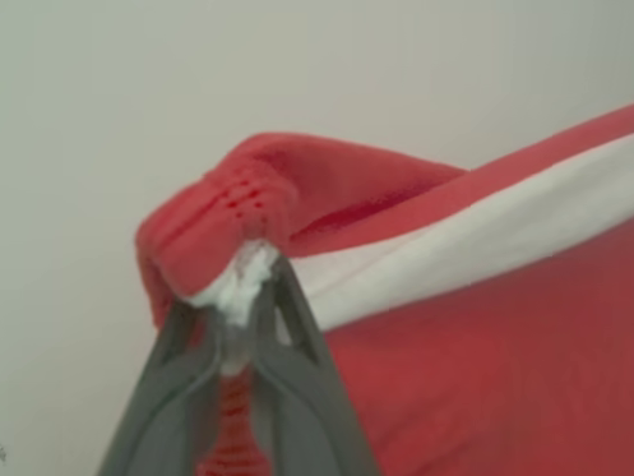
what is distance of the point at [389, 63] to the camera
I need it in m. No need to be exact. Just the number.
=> 0.37
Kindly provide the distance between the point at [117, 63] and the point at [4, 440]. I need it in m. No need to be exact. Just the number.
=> 0.18
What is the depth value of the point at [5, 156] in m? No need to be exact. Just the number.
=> 0.24
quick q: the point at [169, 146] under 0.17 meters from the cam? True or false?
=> False
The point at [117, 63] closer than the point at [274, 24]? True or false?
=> True
